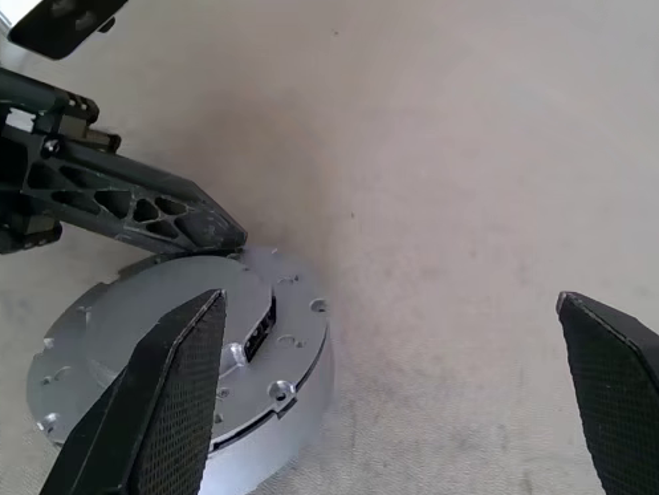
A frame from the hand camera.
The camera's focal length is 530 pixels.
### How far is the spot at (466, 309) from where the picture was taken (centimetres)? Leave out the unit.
20.7

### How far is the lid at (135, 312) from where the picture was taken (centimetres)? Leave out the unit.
15.2

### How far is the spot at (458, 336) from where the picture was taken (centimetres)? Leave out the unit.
20.1

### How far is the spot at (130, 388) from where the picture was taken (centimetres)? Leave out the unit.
7.3

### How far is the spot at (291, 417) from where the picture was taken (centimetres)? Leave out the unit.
13.7

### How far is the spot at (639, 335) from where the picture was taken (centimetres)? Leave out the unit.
8.2

